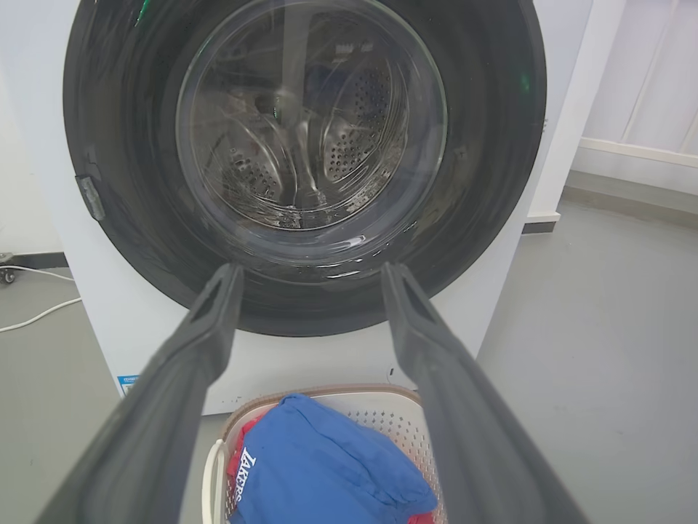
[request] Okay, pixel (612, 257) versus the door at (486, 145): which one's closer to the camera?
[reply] The door at (486, 145)
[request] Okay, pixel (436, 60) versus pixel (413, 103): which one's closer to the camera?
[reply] Pixel (436, 60)
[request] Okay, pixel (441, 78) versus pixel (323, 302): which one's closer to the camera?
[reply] Pixel (441, 78)
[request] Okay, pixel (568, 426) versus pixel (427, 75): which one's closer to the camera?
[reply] Pixel (427, 75)
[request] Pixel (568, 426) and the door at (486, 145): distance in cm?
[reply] 56.6 centimeters
